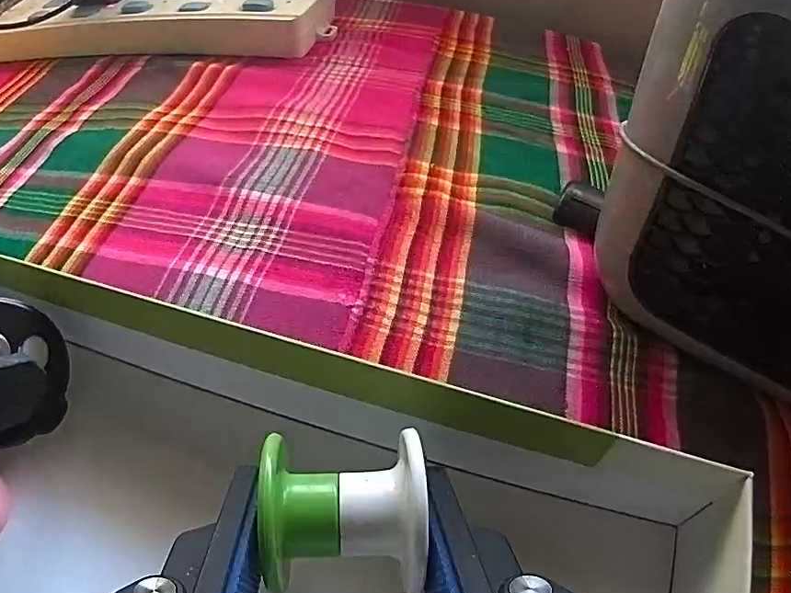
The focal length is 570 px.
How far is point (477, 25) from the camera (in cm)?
32.3
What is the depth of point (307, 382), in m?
0.13
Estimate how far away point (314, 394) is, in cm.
13.8
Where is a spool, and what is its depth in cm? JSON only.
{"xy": [310, 514], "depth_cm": 9.9}
